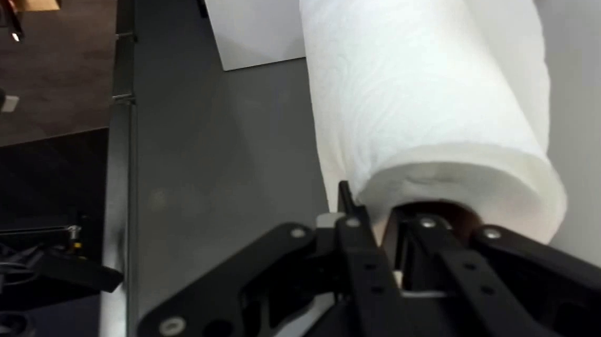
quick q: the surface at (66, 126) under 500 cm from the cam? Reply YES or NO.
YES
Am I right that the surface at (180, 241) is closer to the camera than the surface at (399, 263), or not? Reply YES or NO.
NO
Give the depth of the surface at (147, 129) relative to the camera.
approx. 96.1 cm
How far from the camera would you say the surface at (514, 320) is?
approx. 7.7 cm
